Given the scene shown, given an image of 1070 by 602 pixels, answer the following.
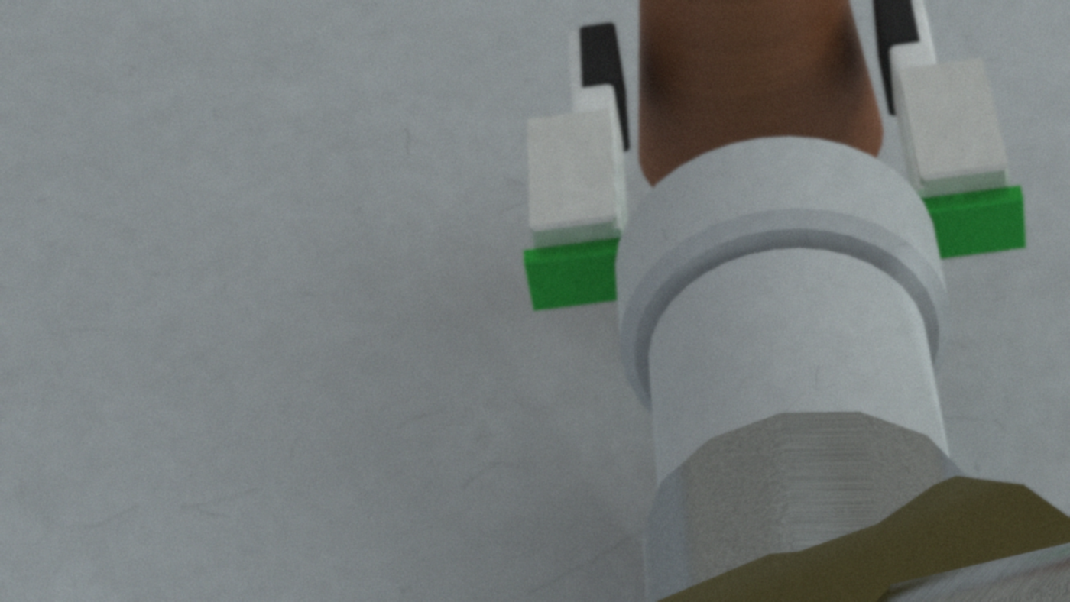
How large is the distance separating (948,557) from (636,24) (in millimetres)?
446

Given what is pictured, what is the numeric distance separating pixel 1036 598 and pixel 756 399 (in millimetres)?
118

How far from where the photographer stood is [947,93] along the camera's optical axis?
0.68m

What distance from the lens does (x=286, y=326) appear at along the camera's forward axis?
76.9 cm

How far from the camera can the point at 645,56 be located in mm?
728

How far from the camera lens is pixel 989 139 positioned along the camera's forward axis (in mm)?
660

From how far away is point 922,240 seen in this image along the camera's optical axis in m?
0.63

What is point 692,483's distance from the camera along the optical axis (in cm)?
56.6

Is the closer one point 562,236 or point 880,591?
point 880,591

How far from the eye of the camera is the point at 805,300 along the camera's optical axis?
59.7cm

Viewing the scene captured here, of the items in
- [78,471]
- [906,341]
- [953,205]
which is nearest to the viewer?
[906,341]

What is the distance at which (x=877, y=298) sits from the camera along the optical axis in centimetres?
60.6

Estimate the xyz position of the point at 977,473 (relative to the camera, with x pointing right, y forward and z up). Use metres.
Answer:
(0.116, 0.707, -0.045)

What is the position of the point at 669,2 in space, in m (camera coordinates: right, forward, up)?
(0.035, 0.706, 0.078)

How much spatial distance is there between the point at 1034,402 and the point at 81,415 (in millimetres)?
259

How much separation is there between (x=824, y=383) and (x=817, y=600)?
7.8 cm

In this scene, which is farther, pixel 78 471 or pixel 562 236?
pixel 78 471

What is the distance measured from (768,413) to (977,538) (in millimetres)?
62

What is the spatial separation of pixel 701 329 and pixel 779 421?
46 millimetres

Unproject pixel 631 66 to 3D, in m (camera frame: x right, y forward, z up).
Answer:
(0.033, 0.913, 0.079)

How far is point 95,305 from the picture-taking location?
77.8cm

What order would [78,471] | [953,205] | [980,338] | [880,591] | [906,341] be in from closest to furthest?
[880,591], [906,341], [953,205], [78,471], [980,338]
